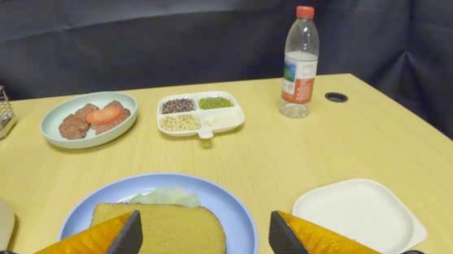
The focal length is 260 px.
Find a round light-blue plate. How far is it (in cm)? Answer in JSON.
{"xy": [220, 200], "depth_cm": 27.4}
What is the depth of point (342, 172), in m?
0.33
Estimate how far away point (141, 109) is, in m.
0.56
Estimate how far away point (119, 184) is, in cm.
29.4
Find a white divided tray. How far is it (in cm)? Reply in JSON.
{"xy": [213, 121], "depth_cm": 47.1}
